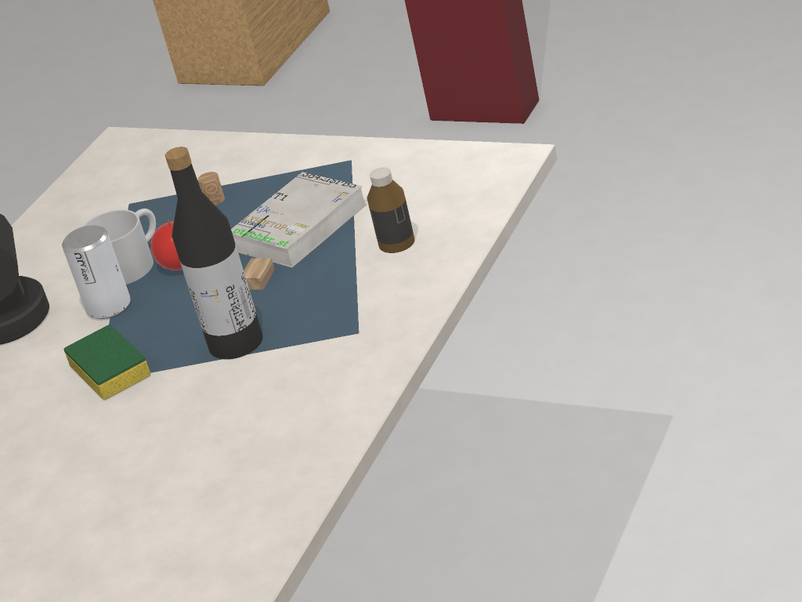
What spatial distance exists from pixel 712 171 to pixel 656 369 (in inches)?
29.60

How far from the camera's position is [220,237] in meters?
2.222

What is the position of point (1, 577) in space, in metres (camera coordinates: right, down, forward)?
(-0.472, 0.327, 2.044)

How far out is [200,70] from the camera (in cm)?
495.8

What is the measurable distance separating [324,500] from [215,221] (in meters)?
0.409

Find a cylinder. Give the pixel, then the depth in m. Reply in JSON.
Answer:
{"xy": [211, 187], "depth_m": 2.645}

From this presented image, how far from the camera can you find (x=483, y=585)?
10.167ft

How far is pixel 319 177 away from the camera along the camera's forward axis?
102.46 inches

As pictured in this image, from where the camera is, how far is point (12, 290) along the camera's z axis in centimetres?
242.8

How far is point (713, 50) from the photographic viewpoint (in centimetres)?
455.0

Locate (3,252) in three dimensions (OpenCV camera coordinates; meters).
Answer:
(-0.551, -0.067, 2.394)

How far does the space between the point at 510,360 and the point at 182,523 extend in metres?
1.646

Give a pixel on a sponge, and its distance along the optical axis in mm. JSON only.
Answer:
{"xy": [106, 361], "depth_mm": 2313}

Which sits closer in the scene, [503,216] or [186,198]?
[186,198]

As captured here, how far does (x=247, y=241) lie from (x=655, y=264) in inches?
59.71

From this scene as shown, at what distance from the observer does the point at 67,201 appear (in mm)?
2767

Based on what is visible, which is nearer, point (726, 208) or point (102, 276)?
point (102, 276)

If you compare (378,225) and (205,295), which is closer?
(205,295)

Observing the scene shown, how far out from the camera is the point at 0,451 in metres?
2.251
